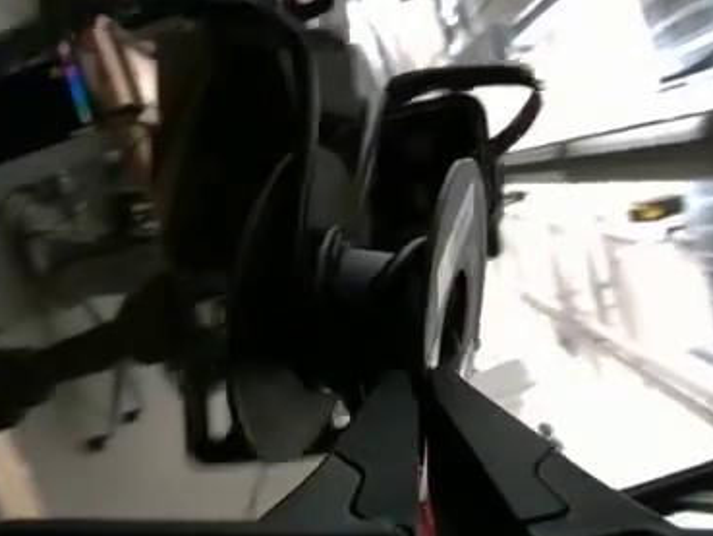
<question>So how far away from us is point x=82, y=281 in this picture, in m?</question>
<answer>2.949</answer>
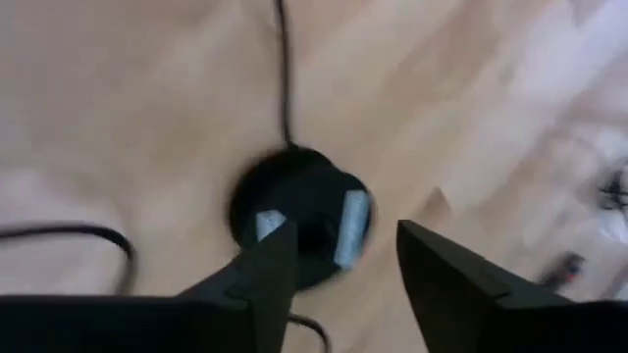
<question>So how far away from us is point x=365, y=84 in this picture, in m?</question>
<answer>0.185</answer>
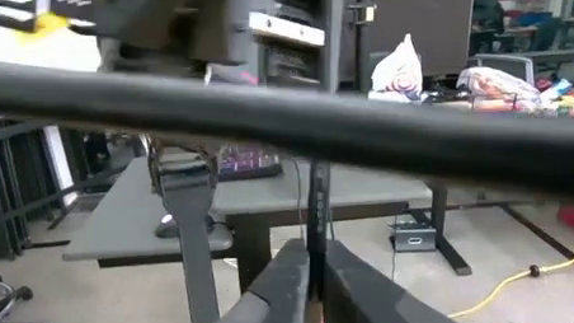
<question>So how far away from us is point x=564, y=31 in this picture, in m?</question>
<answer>3.463</answer>
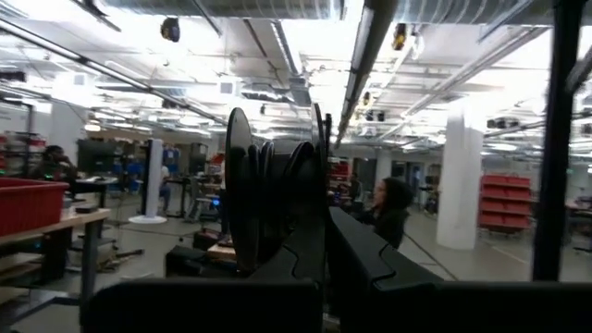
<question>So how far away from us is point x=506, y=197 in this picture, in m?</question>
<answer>5.600</answer>
